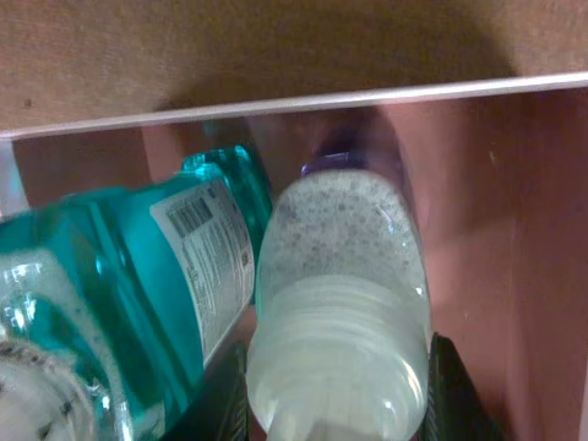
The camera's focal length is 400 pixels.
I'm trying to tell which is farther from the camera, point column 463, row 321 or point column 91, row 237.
point column 463, row 321

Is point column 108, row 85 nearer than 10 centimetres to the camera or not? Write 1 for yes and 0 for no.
0

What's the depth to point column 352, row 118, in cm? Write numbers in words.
nineteen centimetres

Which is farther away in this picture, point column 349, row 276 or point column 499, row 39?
point column 499, row 39

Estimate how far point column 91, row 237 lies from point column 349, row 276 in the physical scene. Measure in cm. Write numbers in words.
six centimetres

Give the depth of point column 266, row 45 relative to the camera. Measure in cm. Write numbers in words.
nineteen centimetres

